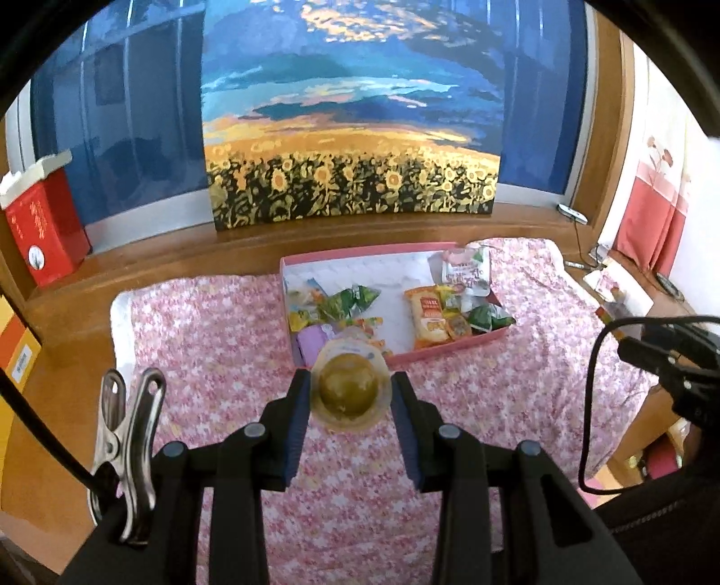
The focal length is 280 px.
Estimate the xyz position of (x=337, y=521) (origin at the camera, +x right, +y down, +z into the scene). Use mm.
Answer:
(-9, 178, 178)

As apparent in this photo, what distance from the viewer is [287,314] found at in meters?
0.319

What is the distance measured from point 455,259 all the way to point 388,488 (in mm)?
309

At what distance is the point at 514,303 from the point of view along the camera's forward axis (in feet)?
1.264

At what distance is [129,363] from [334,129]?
16.48 inches

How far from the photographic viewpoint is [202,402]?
9.62 inches

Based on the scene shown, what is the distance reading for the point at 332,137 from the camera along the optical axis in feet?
1.099

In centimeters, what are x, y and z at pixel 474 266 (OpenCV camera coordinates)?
(17.5, -5.6, 35.2)

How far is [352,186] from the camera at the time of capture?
385mm

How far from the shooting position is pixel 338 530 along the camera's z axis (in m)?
0.171

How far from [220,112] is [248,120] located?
0.139 feet

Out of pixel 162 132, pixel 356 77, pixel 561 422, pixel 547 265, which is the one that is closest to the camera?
pixel 561 422

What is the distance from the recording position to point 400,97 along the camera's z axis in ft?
1.031

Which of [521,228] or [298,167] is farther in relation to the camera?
[521,228]

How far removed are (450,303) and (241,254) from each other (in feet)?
0.957

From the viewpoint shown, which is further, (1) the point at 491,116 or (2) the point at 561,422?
(1) the point at 491,116

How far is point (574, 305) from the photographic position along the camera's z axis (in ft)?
1.253
